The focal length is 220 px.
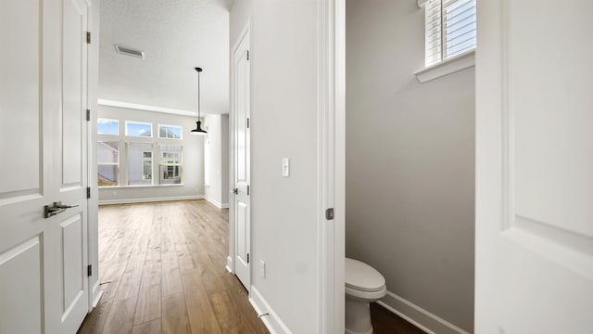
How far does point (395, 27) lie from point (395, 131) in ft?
2.74

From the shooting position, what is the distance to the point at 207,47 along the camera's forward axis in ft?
10.1

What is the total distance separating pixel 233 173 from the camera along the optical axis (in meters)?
2.34

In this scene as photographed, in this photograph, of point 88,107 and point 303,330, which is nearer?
point 303,330

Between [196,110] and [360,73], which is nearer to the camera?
[360,73]

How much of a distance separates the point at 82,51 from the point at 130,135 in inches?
237

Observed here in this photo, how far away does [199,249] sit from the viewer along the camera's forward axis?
3.10 meters

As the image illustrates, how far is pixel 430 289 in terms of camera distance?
1528 mm

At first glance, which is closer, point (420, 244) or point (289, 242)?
point (289, 242)

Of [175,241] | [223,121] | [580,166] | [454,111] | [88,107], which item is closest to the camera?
[580,166]

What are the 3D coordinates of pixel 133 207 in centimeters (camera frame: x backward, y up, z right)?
(-597, -111, -448)

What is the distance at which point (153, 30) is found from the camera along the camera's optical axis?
2.66 metres

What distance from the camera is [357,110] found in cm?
206

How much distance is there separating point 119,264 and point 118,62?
10.2ft

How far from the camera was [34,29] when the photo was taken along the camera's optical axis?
3.38 ft

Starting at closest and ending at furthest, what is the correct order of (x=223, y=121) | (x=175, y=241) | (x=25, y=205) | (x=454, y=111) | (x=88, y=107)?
1. (x=25, y=205)
2. (x=454, y=111)
3. (x=88, y=107)
4. (x=175, y=241)
5. (x=223, y=121)

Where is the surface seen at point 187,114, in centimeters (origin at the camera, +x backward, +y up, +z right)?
(-727, 176, -365)

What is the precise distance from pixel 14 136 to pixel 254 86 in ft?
4.43

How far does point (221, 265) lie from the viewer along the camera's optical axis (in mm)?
2568

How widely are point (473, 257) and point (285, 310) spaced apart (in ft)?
3.97

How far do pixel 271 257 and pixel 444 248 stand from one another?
3.93 ft

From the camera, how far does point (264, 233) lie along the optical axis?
168cm

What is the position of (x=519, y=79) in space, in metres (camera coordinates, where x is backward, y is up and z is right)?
(-0.38, 0.16, 0.40)
